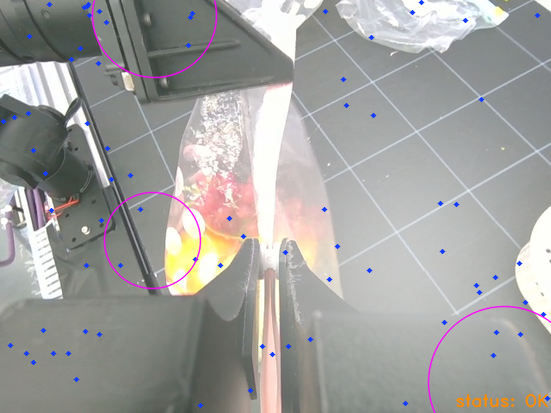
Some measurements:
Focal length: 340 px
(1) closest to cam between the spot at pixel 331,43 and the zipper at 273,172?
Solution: the zipper at 273,172
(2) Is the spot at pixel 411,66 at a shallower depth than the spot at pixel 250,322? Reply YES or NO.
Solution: NO
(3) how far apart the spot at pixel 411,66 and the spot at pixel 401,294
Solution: about 337 millimetres
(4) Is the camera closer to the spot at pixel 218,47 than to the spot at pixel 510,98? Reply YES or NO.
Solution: YES
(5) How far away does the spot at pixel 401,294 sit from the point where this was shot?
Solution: about 382 millimetres
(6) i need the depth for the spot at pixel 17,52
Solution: about 189 millimetres
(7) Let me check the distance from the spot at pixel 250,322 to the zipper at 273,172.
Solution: about 91 millimetres
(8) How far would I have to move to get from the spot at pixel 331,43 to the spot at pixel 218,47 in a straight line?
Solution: about 412 millimetres
